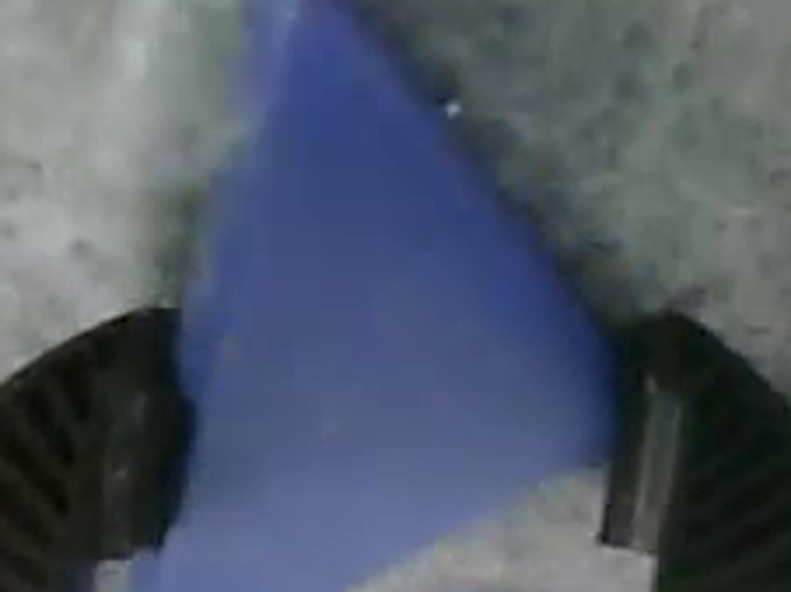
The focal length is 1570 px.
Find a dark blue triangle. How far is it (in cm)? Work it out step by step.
Position in the image: (362, 327)
Edges: (175, 319), (609, 399)
Apparent span = sqrt((609 - 175)**2 + (399 - 319)**2) = 441 px
Physical span ~ 3.1 cm
Depth = focal length * physical span / apparent span = 1570 * 3.1 / 441 = 11.0 cm
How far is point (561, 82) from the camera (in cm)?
10.3
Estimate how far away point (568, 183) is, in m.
0.107
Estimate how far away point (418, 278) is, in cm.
10.4
